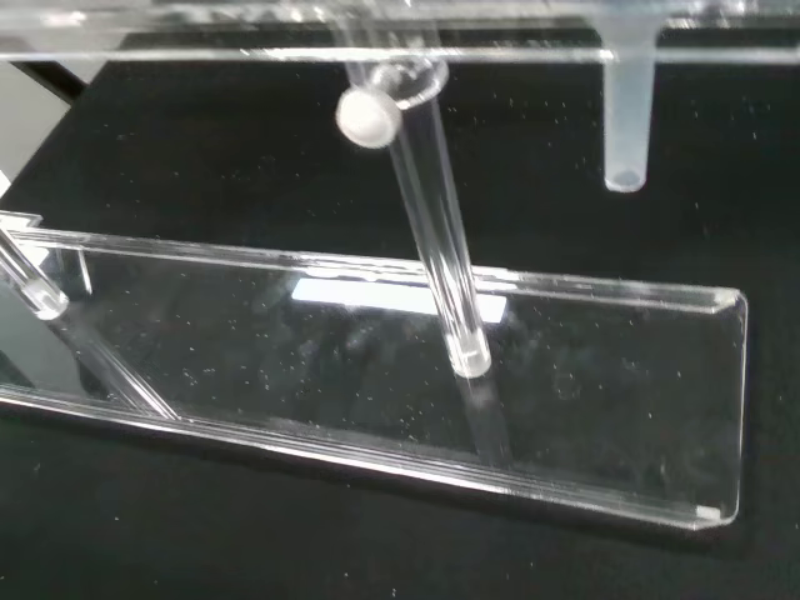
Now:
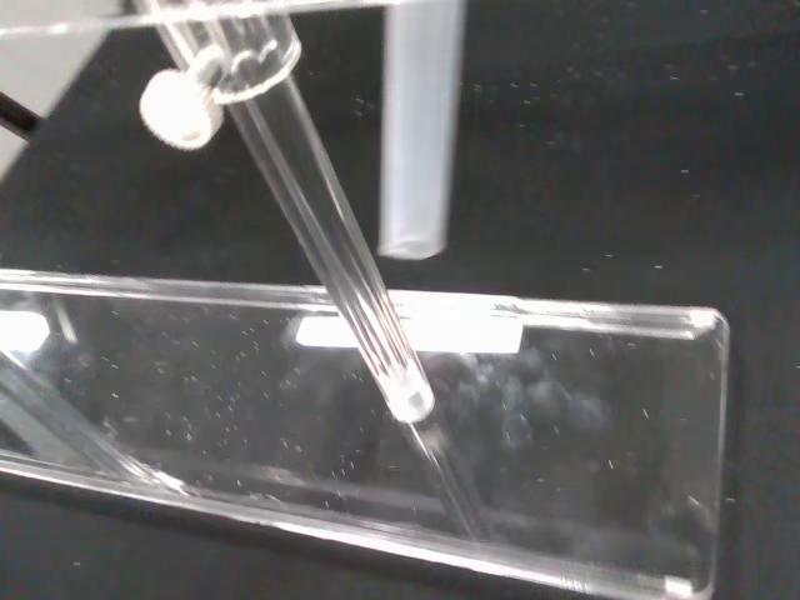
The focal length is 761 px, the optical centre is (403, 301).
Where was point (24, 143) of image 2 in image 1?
[69, 108]
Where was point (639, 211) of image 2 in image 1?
[652, 240]
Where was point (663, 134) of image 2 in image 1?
[680, 167]
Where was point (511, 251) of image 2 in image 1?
[532, 266]
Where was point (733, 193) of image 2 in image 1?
[739, 231]
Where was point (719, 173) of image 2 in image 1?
[729, 210]
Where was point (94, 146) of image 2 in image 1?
[138, 120]
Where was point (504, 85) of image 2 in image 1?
[536, 102]
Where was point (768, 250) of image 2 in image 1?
[766, 289]
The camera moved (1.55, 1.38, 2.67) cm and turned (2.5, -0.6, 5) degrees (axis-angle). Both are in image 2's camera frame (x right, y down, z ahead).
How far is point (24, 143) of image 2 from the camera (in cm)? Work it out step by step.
Match in image 1: (69, 108)
Lens distortion: small
Without the rotation = (69, 108) rotated by (-2.5, 0.6, -5) degrees = (68, 173)
Parallax in x = 68 - 24 = 44 px
Pixels from centre = 68 - 403 = -335 px
Depth = (focal length * move right - pixels from centre * move ahead) / parallax = (761 * 1.55 - (-335) * 2.67) / 44 = (1179.55 - (-894.45)) / 44 = 2074 / 44 = 47.1 cm
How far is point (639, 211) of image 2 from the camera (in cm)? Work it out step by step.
Match in image 1: (652, 240)
Lens distortion: small
Without the rotation = (652, 240) rotated by (-2.5, 0.6, -5) degrees = (655, 251)
Parallax in y = 251 - 211 = 40 px
Pixels from centre = 251 - 301 = -50 px
Depth = (focal length * move down - pixels from centre * move ahead) / parallax = (761 * 1.38 - (-50) * 2.67) / 40 = (1050.18 - (-133.5)) / 40 = 1183.68 / 40 = 29.6 cm
